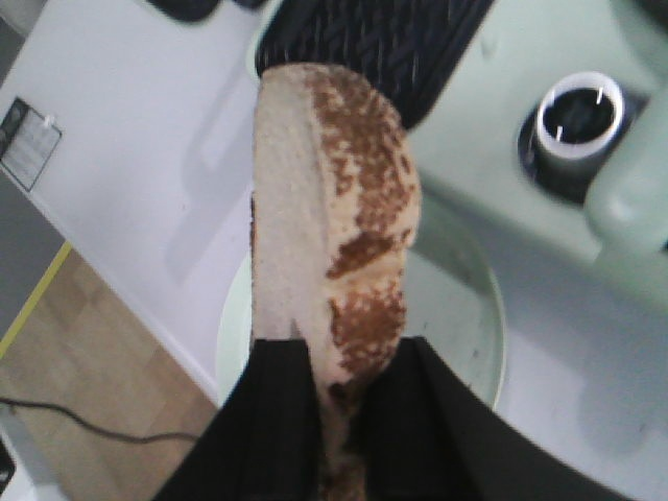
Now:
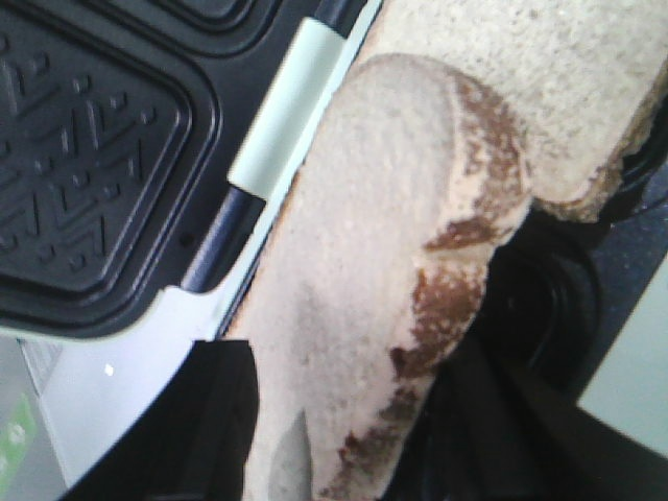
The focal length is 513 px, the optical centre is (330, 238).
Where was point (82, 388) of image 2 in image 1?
[86, 170]
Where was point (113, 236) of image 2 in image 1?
out of view
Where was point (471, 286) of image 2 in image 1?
moved
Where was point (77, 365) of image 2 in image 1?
[77, 156]
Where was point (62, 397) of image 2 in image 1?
[60, 183]
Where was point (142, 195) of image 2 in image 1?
out of view
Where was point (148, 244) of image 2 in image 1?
out of view
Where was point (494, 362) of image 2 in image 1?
on the gripper
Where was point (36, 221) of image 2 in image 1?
out of view
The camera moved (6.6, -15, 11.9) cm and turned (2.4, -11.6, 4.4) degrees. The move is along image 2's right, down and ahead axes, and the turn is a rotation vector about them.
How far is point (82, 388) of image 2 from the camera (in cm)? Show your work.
In image 1: (86, 170)
Lens distortion: small
Without the rotation = (86, 170) rotated by (-2.4, 11.6, -4.4) degrees = (201, 209)
Disparity in y = 209 − 388 = -179 px
Pixels from centre = 209 − 238 = -29 px
Depth = (focal length × move down − pixels from centre × move ahead) / disparity = (513 × (-15) − (-29) × 11.9) / (-179) = (-7695 − (-345.1)) / (-179) = -7349.9 / (-179) = 41.1 cm
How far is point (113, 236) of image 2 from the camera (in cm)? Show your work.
In image 1: out of view, so can't triangulate
Depth ≈ 20.9 cm
